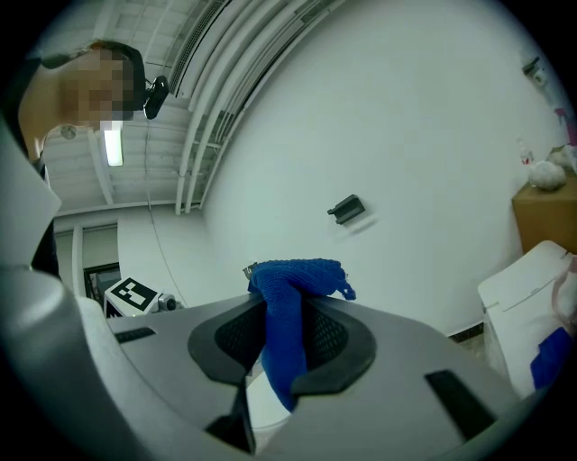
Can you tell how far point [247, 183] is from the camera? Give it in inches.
53.6 inches.
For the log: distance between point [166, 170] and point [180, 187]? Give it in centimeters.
Roughly 42.2 centimeters.
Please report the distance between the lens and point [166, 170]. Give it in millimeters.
Around 1612 millimeters.
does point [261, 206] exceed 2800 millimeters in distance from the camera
Nope.
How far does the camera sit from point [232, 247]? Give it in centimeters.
That's 174.9 centimeters.
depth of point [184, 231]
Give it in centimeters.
Depth: 205.8 centimeters.
